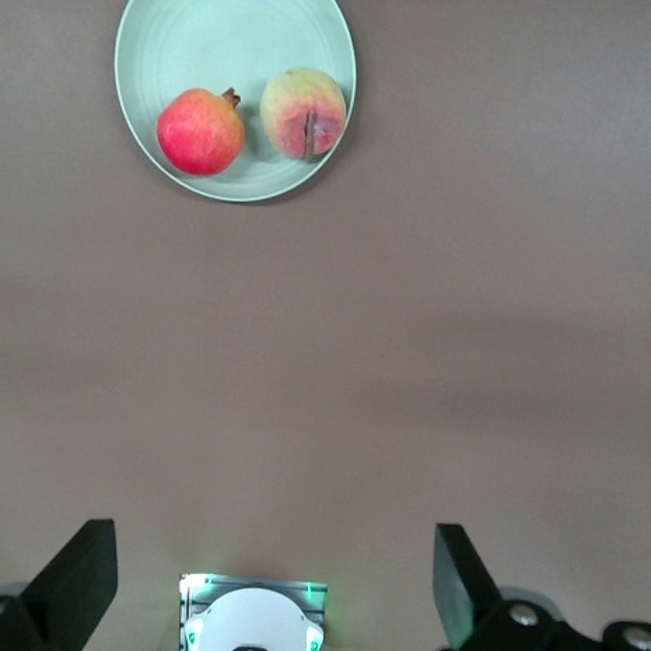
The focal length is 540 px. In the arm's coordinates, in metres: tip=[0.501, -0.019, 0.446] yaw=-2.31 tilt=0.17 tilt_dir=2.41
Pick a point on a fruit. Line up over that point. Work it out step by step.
Fruit: pixel (202, 126)
Where the gripper would land: (301, 277)
Error right in the picture ≈ -0.086 m
Error up in the picture ≈ 0.149 m
Picture right, in the arm's axes = (cos(yaw), sin(yaw)) = (cos(-2.31), sin(-2.31)) = (-0.674, -0.739)
Picture up, in the arm's axes = (-sin(yaw), cos(yaw)) = (0.739, -0.674)
Move = error right * picture right + error up * picture up = -0.086 * (-0.674, -0.739) + 0.149 * (0.739, -0.674) = (0.168, -0.037) m
Goal = tip + move = (0.501, -0.019) + (0.168, -0.037) = (0.669, -0.056) m
Length of the move = sqrt(0.168^2 + (-0.037)^2) = 0.172 m
Lined up before the move (within 0.02 m)? 0.172 >= 0.02, so no
